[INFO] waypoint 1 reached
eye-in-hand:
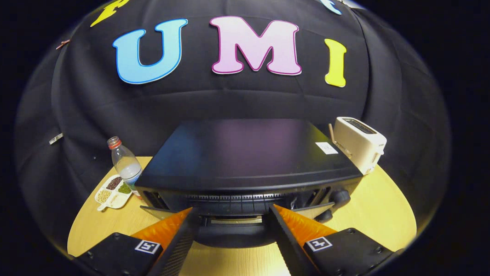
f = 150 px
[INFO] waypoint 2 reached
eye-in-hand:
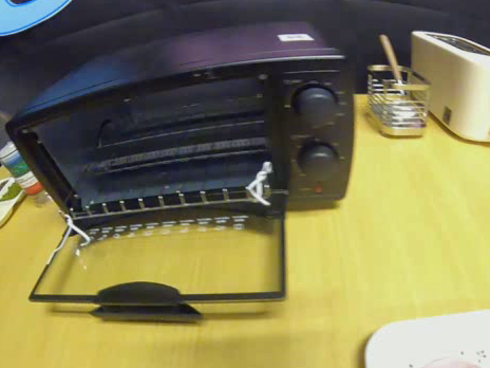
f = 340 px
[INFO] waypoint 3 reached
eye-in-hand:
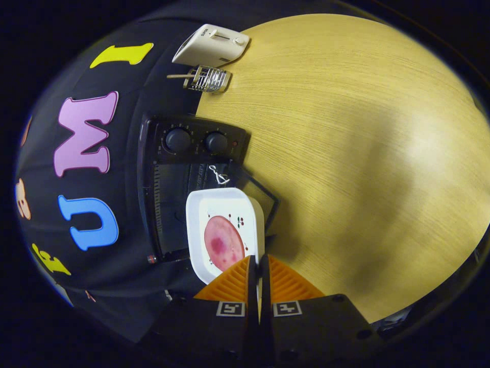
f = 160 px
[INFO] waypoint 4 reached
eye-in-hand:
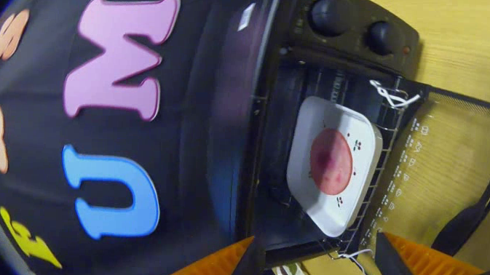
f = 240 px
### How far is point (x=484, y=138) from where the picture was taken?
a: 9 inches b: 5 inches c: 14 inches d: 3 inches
b

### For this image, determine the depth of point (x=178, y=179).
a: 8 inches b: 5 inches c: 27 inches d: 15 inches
c

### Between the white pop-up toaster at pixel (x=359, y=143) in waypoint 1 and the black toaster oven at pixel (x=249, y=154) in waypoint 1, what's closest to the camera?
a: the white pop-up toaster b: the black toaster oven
b

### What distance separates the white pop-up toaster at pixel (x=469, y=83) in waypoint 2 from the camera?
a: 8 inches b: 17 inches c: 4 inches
b

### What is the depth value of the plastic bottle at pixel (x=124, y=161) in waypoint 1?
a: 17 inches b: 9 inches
b

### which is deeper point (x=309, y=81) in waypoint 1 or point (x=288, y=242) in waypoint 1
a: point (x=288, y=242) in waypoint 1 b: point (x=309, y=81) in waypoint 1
b

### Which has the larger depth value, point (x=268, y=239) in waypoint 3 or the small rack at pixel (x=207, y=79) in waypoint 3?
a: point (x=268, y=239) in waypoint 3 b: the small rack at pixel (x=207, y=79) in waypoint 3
b

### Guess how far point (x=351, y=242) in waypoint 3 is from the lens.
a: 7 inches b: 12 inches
a

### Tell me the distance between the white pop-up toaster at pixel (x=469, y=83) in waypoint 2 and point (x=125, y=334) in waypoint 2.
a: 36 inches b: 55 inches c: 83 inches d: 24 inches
d

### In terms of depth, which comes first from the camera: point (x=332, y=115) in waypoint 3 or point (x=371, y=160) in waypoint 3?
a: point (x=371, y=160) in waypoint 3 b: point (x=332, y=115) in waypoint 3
a

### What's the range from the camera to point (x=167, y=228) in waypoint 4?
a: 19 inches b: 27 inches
b

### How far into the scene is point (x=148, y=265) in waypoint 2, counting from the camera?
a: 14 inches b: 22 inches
a

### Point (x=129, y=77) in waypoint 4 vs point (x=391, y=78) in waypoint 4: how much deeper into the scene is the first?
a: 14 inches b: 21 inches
a

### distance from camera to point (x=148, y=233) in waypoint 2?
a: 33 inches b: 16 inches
b

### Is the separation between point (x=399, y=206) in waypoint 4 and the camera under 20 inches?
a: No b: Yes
b

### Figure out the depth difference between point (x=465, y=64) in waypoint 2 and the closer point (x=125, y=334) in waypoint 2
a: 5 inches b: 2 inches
a

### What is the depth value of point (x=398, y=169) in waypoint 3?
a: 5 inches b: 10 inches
a

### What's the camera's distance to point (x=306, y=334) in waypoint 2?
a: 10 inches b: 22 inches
a

